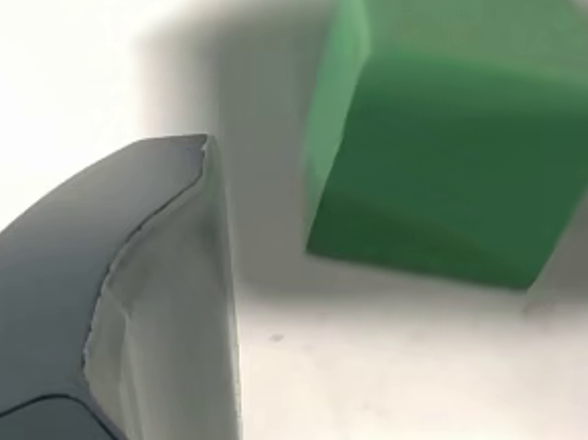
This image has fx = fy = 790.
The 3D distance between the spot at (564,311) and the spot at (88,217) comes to 13.7 centimetres.
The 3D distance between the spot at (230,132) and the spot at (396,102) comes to 6.1 centimetres.
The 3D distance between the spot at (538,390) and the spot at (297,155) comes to 9.7 centimetres.
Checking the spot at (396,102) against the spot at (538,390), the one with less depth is the spot at (396,102).
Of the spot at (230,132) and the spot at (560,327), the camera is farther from the spot at (560,327).
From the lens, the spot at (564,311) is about 19.6 centimetres away.
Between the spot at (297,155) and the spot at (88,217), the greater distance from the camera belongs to the spot at (297,155).
